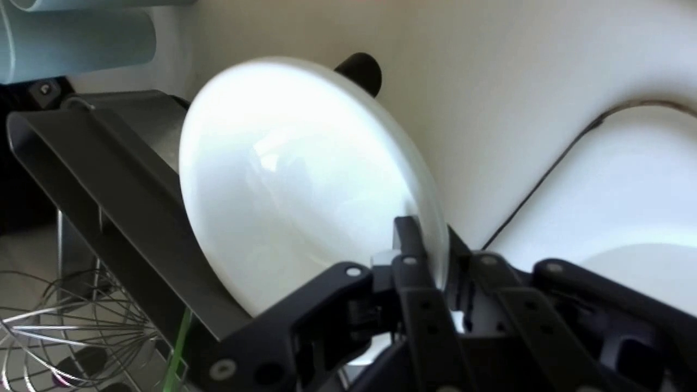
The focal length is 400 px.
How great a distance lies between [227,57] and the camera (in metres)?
0.36

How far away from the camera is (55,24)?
13.00 inches

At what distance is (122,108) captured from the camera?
27.2 cm

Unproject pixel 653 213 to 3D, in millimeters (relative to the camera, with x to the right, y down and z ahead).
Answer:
(147, 8, 193)

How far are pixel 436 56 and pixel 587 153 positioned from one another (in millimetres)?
106

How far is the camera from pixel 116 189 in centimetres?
22.3

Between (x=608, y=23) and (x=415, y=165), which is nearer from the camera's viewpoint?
(x=415, y=165)

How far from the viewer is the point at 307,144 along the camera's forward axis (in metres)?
0.18

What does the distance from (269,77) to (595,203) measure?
174 mm

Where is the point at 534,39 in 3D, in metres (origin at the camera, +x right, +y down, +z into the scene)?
(0.100, -0.086, 0.217)

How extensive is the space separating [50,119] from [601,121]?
0.32 metres

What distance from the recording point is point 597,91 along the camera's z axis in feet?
0.68

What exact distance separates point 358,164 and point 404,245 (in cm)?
5.1

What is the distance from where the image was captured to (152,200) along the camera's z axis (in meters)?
0.23

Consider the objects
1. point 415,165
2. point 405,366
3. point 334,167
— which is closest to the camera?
point 405,366

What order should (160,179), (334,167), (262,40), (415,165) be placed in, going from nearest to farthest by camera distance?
1. (415,165)
2. (334,167)
3. (160,179)
4. (262,40)

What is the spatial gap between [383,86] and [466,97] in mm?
60

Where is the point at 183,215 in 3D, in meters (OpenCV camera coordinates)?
(-0.092, 0.010, 0.221)

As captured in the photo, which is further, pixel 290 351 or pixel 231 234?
pixel 231 234

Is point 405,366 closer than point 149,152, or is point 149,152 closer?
point 405,366

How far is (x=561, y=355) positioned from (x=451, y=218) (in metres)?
0.20

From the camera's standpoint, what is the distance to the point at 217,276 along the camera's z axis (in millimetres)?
199

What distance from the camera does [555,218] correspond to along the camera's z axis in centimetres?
22.0
